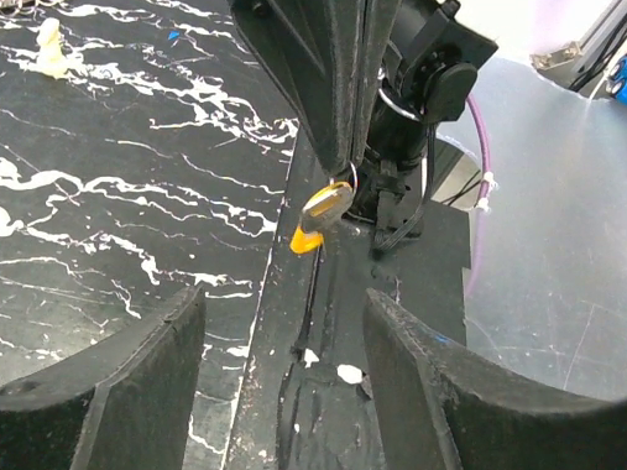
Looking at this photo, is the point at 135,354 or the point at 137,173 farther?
the point at 137,173

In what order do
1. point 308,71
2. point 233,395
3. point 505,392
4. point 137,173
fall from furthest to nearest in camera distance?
point 137,173 > point 233,395 > point 308,71 > point 505,392

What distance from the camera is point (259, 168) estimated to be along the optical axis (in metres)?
0.41

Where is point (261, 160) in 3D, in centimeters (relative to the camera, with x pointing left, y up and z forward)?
(4.4, 6.4, 41.2)

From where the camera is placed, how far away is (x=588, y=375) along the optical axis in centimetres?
37.6

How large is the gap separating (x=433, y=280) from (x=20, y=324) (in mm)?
291

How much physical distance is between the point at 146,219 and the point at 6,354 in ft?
0.41

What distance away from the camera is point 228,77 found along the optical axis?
0.47 meters

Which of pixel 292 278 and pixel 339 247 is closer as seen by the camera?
pixel 292 278

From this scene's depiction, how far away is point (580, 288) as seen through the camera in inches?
16.95

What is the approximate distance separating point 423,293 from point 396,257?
36 millimetres

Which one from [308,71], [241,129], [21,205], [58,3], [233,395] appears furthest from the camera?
[58,3]

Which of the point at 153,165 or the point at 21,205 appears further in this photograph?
the point at 153,165

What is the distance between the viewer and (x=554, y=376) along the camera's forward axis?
36.6cm

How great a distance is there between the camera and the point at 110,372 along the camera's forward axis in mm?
78

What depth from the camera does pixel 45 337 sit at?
277mm

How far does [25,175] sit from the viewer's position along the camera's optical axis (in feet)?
1.11

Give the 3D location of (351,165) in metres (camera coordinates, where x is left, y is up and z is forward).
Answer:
(-0.014, 0.027, 0.186)

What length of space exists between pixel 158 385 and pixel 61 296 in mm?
234

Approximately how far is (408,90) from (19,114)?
0.30m

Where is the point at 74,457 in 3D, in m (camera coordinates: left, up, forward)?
(0.030, -0.028, 0.059)

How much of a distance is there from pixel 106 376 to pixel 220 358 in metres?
0.23

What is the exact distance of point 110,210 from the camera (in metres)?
0.34
